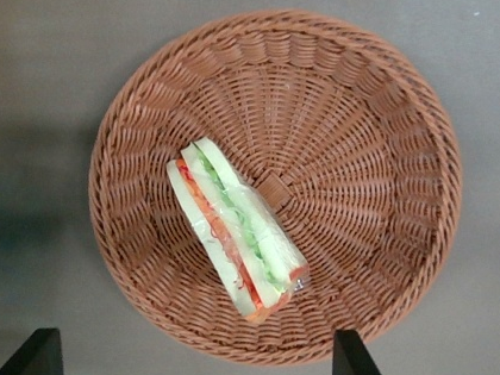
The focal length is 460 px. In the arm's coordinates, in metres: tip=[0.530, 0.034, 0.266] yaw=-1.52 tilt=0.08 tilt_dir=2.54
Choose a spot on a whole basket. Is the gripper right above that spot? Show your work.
Whole basket: pixel (325, 117)
Going straight down, the gripper lands at: (229, 200)
Error right in the image: about 0.078 m
Error up in the image: about 0.057 m
Image right, in the arm's axes = (cos(yaw), sin(yaw)) = (cos(-1.52), sin(-1.52)) = (0.051, -0.999)
Image up, in the arm's axes = (-sin(yaw), cos(yaw)) = (0.999, 0.051)
Move = error right * image right + error up * image up = 0.078 * (0.051, -0.999) + 0.057 * (0.999, 0.051) = (0.061, -0.075) m
New position = tip + move = (0.530, 0.034) + (0.061, -0.075) = (0.591, -0.041) m
Distance to move = sqrt(0.061^2 + (-0.075)^2) = 0.097 m
Lined up (within 0.02 m)? 0.097 >= 0.02, so no
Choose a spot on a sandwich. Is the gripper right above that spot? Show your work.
Sandwich: pixel (260, 266)
Going straight down, the gripper lands at: (229, 200)
Error right in the image: about 0.022 m
Error up in the image: about -0.037 m
Image right, in the arm's axes = (cos(yaw), sin(yaw)) = (cos(-1.52), sin(-1.52)) = (0.051, -0.999)
Image up, in the arm's axes = (-sin(yaw), cos(yaw)) = (0.999, 0.051)
Move = error right * image right + error up * image up = 0.022 * (0.051, -0.999) + (-0.037) * (0.999, 0.051) = (-0.036, -0.024) m
New position = tip + move = (0.530, 0.034) + (-0.036, -0.024) = (0.494, 0.010) m
Distance to move = sqrt((-0.036)^2 + (-0.024)^2) = 0.043 m
Lined up (within 0.02 m)? 0.043 >= 0.02, so no
